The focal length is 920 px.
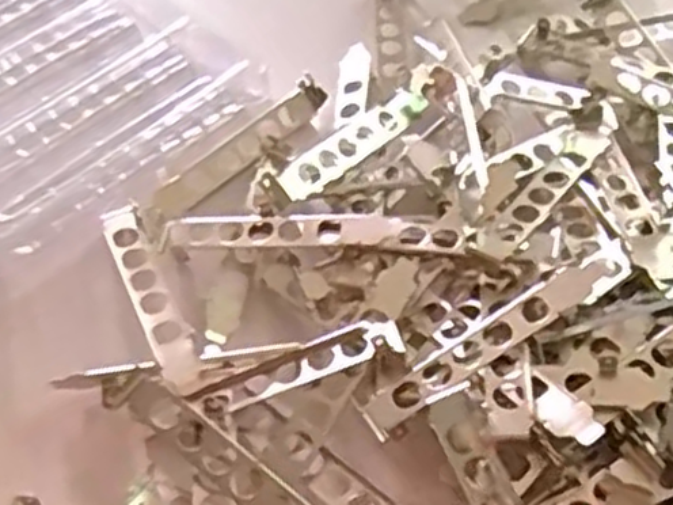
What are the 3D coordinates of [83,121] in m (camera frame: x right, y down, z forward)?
(-0.142, -0.073, 0.513)

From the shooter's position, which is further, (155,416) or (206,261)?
(206,261)

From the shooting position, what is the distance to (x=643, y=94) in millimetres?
478

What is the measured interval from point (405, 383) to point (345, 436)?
3.4 centimetres

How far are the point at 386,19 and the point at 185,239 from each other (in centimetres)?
19.6

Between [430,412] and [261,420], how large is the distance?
0.08 m

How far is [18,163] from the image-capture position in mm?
495

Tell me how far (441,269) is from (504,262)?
0.03m

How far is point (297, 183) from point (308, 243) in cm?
3.4

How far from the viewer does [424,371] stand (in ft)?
1.29

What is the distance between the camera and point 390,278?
1.386ft

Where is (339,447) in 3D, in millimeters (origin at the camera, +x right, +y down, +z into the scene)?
(1, 83, 391)

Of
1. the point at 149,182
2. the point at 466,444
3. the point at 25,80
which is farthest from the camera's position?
the point at 25,80

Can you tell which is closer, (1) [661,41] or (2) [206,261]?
(2) [206,261]

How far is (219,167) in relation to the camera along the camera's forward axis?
489 millimetres

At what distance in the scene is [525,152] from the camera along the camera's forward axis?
0.47 metres

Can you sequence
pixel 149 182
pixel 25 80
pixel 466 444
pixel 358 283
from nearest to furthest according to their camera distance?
pixel 466 444
pixel 358 283
pixel 149 182
pixel 25 80

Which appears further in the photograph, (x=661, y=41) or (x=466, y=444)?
(x=661, y=41)

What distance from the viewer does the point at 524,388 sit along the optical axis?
37.2cm

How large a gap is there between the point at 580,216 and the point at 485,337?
9.5cm

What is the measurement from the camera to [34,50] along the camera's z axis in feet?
1.79

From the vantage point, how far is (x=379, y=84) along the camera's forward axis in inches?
20.53

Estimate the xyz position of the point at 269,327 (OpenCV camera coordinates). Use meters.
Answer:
(-0.032, 0.036, 0.439)
